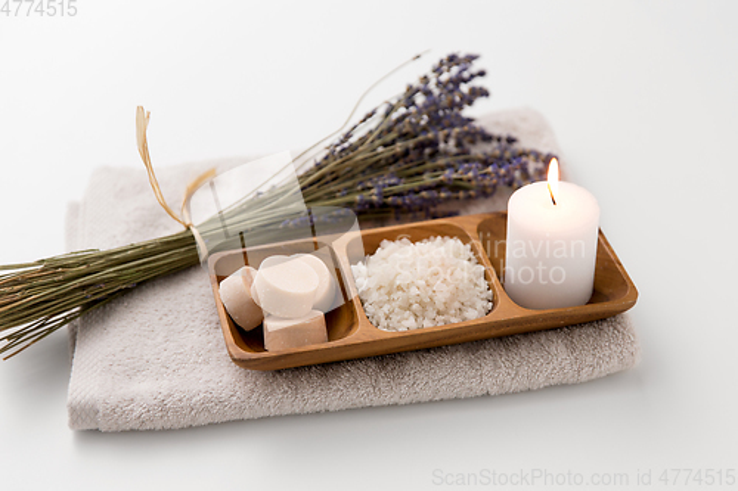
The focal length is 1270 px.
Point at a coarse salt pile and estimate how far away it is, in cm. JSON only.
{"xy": [422, 283], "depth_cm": 75.1}
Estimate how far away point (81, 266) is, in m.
0.800
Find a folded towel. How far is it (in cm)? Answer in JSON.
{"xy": [192, 357], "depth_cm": 76.9}
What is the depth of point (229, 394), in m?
0.744
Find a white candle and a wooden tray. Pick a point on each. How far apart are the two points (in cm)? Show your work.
White candle: at (551, 244), depth ≈ 74.7 cm
Wooden tray: at (383, 342), depth ≈ 72.9 cm
Gap across the image ≈ 11.4 cm
Depth gap = 74.7 − 72.9 = 1.8 cm
Total distance = √(gap across the image² + depth gap²) = √(11.4² + 1.8²) = 11.5 cm
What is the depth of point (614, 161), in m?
0.951
